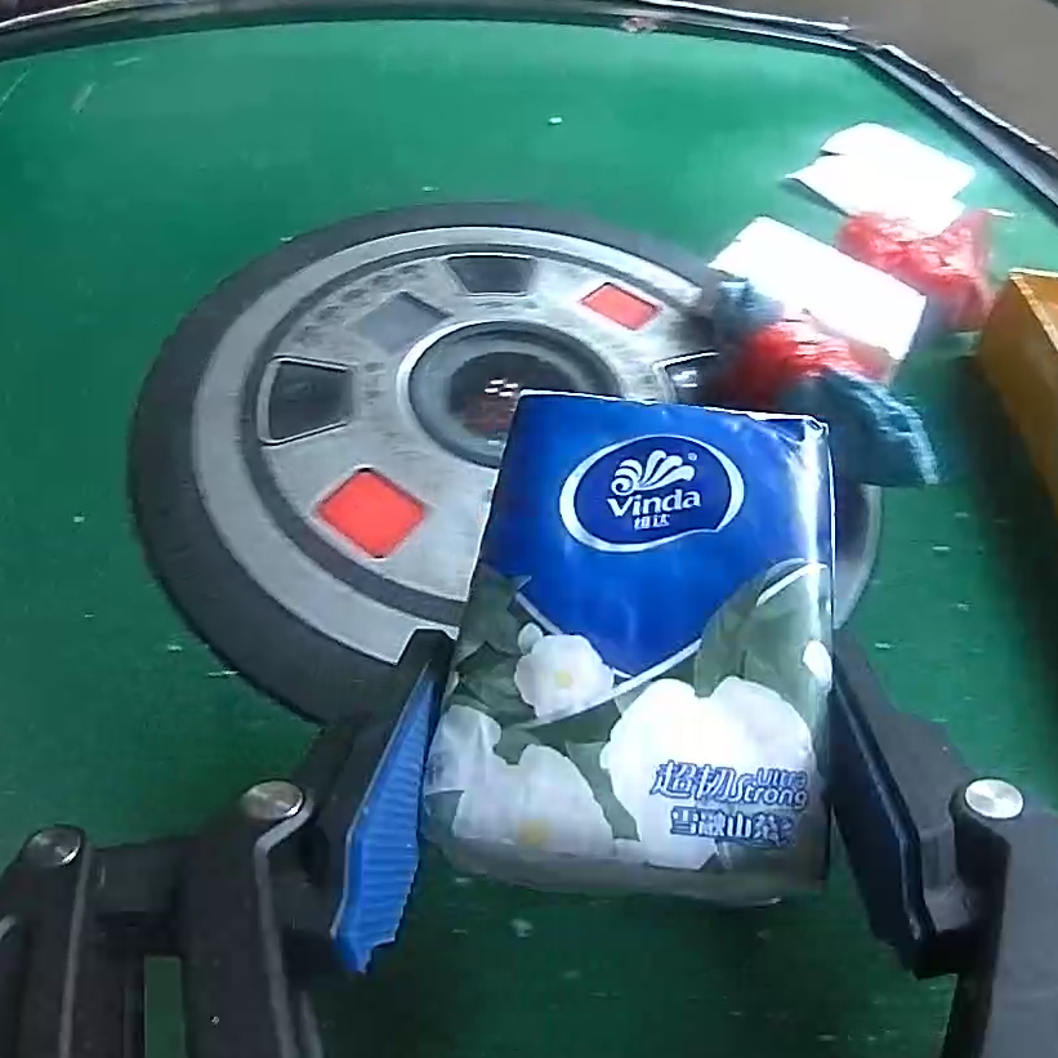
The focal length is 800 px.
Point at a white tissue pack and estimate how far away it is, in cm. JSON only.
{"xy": [630, 728], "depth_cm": 10.1}
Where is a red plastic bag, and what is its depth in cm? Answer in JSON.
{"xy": [938, 263], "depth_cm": 29.3}
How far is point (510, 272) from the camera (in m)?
0.277
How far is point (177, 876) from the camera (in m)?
0.068
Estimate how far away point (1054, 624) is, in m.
0.215
